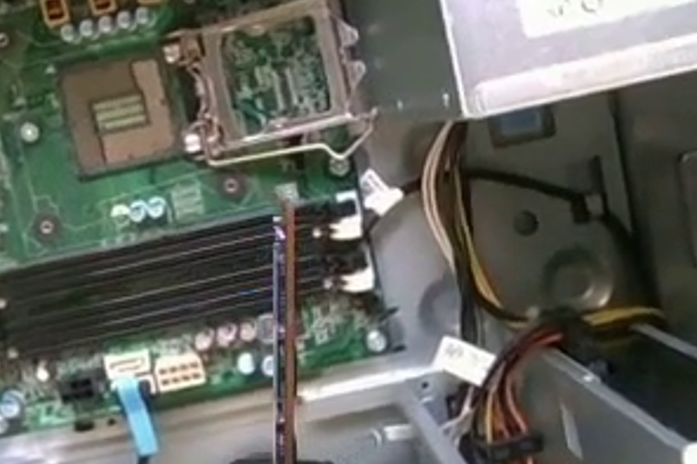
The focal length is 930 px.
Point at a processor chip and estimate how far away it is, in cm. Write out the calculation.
Position in the image: (118, 118)
Edge pixels: (107, 63), (133, 165)
Apparent size = sqrt((133 - 107)^2 + (165 - 63)^2) = 105 px
Real size: about 4.1 cm
Distance from the camera = focal length * real size / apparent size = 930 * 4.1 / 105 = 36.3 cm
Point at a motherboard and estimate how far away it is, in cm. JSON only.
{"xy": [31, 83], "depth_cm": 36.4}
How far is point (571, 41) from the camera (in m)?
0.22
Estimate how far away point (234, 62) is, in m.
0.36
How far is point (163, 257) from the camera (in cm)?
36.6
